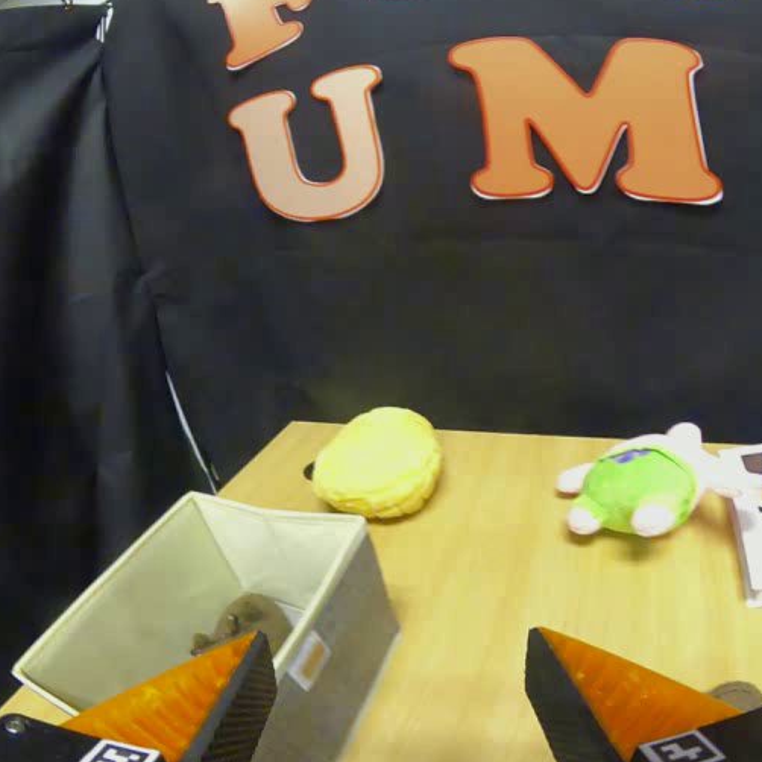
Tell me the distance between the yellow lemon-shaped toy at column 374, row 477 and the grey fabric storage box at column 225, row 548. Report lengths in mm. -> 193 millimeters
